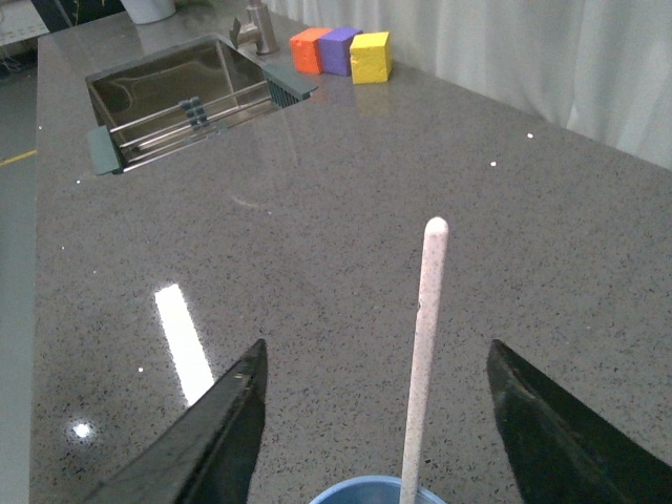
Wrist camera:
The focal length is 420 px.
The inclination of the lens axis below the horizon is 42 degrees.
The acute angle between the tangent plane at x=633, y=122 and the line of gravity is 2 degrees.
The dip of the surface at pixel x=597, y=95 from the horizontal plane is 89 degrees.
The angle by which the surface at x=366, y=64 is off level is 88 degrees.
